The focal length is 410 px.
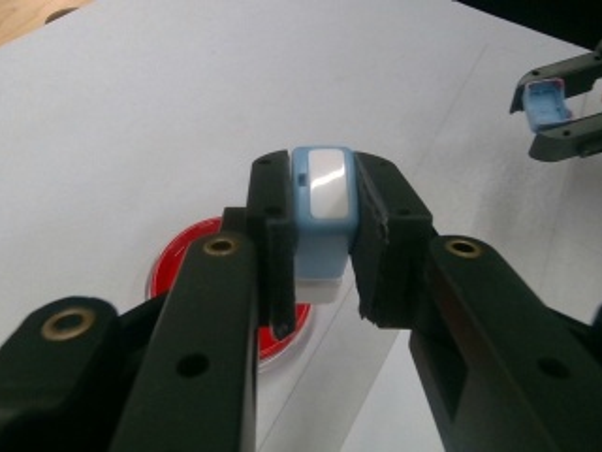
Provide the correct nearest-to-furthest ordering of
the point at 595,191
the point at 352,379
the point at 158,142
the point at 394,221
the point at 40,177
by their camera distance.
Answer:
the point at 394,221
the point at 352,379
the point at 40,177
the point at 158,142
the point at 595,191

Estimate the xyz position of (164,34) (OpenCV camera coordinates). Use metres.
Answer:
(-0.106, -0.149, 0.314)

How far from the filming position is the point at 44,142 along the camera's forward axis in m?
0.239

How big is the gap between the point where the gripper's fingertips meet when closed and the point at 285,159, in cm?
1.5

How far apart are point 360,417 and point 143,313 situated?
0.449ft

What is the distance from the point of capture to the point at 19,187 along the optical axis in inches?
8.63

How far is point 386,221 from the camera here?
0.082 m

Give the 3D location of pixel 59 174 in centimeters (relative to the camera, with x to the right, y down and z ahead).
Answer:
(-13.7, -2.9, 22.8)

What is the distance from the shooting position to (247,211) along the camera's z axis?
0.282 feet

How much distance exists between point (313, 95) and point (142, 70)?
124 mm

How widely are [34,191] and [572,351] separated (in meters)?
0.248

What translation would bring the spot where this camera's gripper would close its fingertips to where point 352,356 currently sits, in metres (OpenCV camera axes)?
(0.022, 0.067, 0.087)

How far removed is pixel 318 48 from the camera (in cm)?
33.5

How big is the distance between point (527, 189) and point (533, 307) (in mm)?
246

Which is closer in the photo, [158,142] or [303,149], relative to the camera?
[303,149]

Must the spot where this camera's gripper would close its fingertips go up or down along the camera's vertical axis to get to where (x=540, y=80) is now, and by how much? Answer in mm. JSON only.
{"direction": "up", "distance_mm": 68}

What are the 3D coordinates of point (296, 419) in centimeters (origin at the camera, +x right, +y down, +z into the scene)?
(-0.2, 8.3, 17.6)

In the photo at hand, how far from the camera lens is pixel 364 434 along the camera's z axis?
0.578ft

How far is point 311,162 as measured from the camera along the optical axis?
10.5cm

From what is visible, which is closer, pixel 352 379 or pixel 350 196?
pixel 350 196

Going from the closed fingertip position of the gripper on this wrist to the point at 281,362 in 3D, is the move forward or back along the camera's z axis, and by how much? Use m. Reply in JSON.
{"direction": "forward", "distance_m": 0.080}

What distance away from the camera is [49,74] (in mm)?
270

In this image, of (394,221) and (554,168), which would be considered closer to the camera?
(394,221)

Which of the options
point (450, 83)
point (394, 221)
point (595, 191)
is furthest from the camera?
point (450, 83)

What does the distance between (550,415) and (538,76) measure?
0.208 meters

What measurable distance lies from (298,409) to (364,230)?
0.115 metres

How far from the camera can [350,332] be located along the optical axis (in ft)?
0.660
